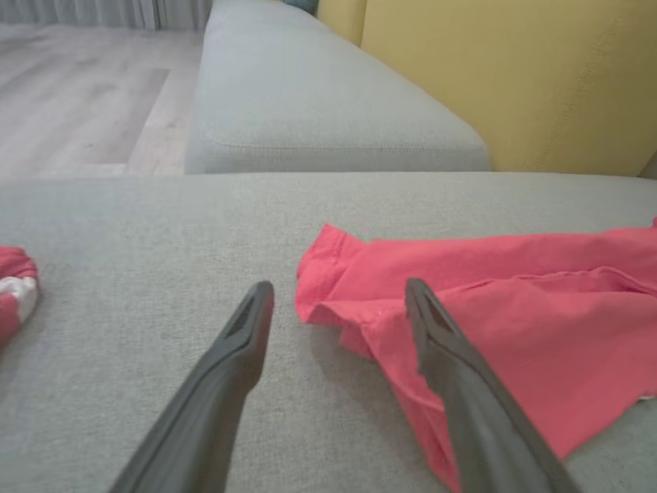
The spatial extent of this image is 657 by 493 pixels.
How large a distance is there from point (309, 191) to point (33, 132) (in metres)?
1.396

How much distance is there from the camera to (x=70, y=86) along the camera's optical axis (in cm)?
161.3

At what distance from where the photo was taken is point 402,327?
0.137 m

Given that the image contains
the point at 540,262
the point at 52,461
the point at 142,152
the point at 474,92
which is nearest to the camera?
the point at 52,461

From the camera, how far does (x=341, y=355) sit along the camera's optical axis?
0.635ft

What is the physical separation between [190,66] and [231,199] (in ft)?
7.389

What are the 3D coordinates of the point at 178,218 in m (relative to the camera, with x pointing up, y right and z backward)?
(0.024, -0.128, -0.289)

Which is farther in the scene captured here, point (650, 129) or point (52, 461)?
point (650, 129)

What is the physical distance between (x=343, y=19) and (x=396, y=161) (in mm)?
1339

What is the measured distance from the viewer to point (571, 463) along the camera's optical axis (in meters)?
0.160

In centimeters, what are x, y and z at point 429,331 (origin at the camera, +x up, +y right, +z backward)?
(-2.1, 2.5, -8.1)

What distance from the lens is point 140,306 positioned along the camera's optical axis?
210 mm

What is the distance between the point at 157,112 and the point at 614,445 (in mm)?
1724

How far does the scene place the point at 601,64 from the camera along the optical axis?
0.510 meters

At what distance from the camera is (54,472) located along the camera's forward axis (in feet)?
0.454

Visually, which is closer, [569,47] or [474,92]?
[569,47]

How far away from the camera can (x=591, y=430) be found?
6.54 inches

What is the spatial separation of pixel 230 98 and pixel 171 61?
77.37 inches

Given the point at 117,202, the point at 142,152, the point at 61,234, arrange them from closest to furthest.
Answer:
the point at 61,234, the point at 117,202, the point at 142,152

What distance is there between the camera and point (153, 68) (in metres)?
2.011

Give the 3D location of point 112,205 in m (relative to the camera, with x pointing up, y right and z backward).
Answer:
(0.036, -0.191, -0.299)
